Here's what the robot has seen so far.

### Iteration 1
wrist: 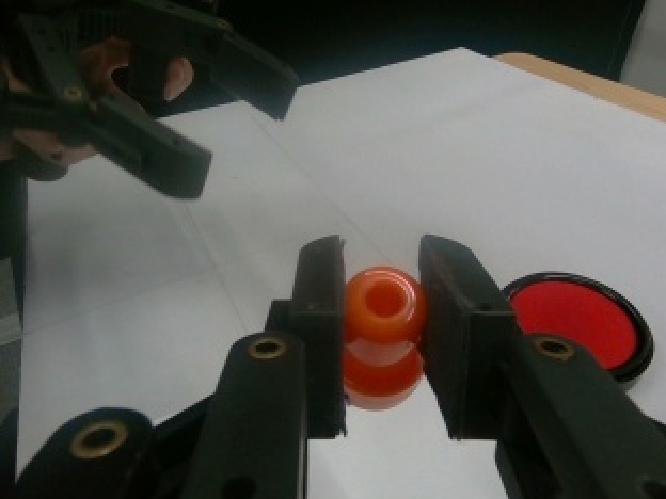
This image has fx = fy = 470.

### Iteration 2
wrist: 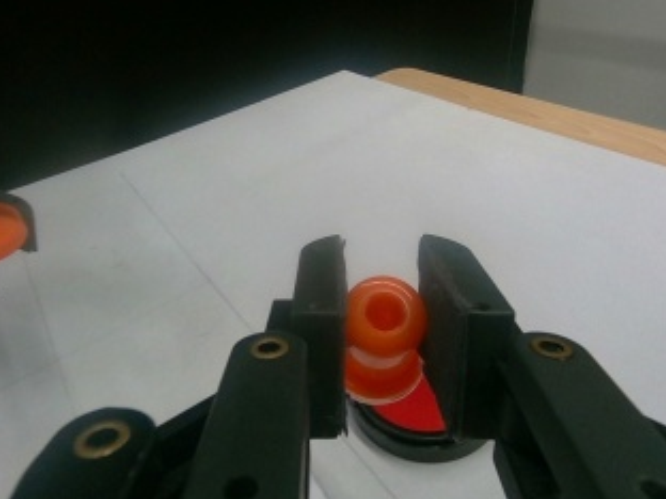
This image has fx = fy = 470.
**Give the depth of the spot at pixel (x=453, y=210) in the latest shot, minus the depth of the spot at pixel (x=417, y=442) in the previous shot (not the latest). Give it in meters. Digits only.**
0.126

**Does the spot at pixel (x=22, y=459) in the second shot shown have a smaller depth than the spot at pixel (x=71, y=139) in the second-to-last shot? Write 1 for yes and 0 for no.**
0

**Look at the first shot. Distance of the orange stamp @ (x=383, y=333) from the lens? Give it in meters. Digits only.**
0.091

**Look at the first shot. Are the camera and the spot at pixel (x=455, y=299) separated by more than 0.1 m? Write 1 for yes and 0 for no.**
0

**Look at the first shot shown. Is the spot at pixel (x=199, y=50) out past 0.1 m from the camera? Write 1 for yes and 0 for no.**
1

